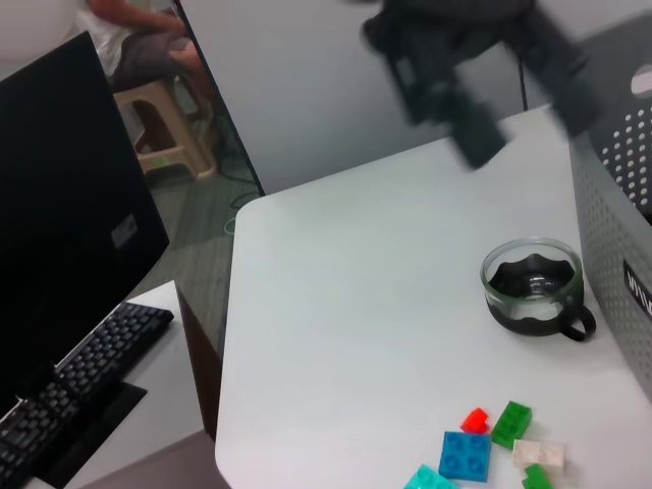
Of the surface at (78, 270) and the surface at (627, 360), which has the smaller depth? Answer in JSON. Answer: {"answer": "surface at (627, 360)"}
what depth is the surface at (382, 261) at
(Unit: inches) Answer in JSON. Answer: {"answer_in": 24.4}
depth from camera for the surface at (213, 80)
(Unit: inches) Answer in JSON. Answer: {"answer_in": 31.9}
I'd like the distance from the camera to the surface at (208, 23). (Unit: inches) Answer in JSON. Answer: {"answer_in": 30.1}
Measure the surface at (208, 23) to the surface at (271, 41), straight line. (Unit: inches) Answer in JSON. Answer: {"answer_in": 3.1}
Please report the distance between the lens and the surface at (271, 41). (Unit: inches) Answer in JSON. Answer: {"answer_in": 30.6}
